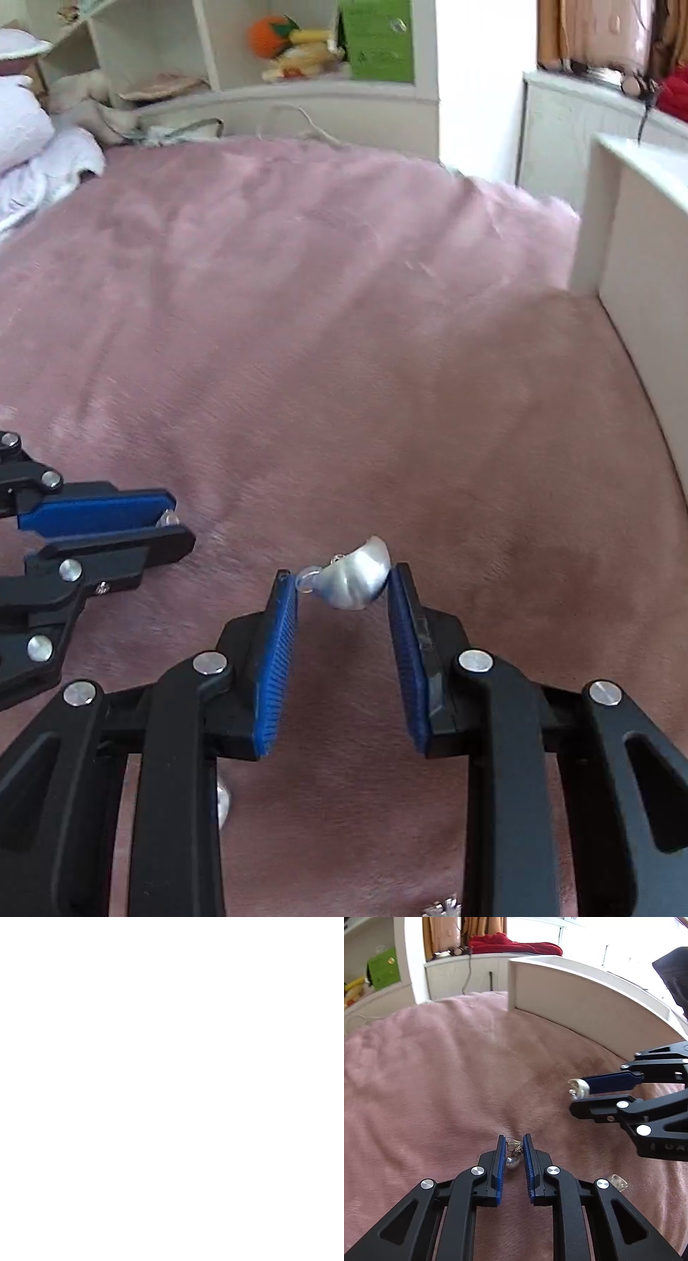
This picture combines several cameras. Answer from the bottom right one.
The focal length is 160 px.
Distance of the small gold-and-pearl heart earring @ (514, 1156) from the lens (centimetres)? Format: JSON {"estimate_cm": 12.0}
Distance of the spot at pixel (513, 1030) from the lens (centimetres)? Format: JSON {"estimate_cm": 23.0}
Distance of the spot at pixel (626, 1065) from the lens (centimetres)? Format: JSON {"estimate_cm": 12.4}
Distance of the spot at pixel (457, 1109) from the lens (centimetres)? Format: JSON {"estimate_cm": 14.5}
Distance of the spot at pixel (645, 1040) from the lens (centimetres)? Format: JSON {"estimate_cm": 16.8}
